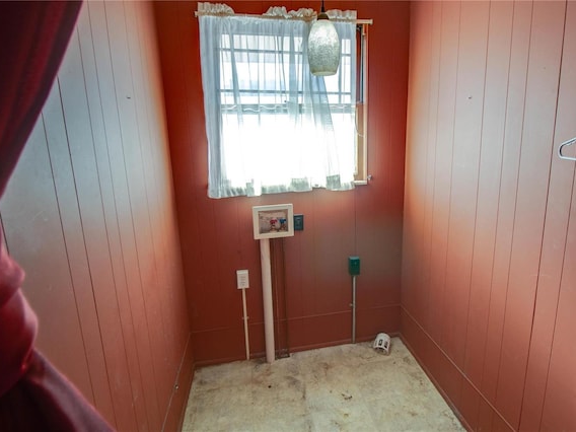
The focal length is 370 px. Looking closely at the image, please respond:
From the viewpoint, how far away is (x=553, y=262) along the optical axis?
1.37 m

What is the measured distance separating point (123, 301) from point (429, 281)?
1775 millimetres

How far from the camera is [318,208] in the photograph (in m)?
2.46

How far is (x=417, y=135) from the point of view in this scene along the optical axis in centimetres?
232

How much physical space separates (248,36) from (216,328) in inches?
73.9

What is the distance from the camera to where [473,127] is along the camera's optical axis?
1.77 metres

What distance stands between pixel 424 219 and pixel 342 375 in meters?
1.15

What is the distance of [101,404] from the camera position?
1.11 metres

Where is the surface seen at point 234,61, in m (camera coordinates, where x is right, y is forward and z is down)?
(-0.30, 2.09, -0.88)

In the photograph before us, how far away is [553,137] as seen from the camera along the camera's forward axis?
4.34ft

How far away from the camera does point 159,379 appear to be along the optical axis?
5.58ft

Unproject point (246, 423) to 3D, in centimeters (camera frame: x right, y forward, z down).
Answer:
(-23, 204, 115)

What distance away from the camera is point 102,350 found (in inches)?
44.9

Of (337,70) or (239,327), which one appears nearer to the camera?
(337,70)

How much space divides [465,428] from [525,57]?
1.83 m

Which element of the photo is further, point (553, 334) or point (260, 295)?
point (260, 295)

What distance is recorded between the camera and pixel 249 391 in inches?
89.9

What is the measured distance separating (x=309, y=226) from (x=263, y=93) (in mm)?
905

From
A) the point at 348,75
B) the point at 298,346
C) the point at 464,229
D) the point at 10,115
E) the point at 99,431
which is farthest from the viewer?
the point at 298,346

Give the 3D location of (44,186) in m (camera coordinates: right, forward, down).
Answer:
(-0.58, 0.88, -0.07)

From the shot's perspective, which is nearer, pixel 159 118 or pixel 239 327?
pixel 159 118

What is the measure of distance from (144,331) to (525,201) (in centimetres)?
167

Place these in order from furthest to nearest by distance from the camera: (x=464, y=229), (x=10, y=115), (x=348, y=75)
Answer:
1. (x=348, y=75)
2. (x=464, y=229)
3. (x=10, y=115)
